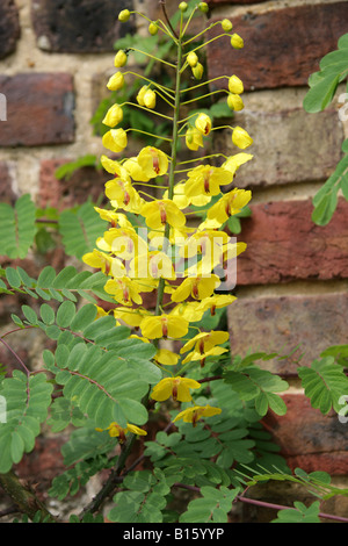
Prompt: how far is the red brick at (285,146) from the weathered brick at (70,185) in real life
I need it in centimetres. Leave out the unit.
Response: 22.7

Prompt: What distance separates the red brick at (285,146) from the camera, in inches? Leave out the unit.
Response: 32.4

